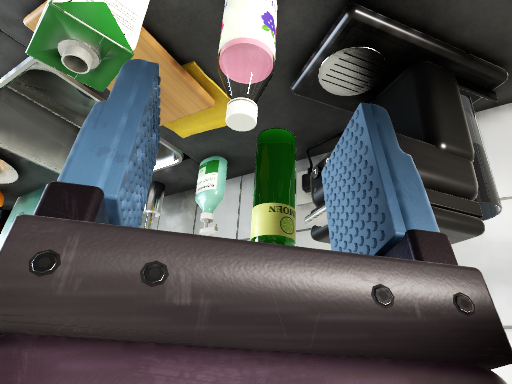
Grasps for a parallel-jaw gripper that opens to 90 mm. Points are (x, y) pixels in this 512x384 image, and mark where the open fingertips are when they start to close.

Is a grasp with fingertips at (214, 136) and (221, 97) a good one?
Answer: No

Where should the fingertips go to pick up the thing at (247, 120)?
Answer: [[218, 96], [268, 101]]

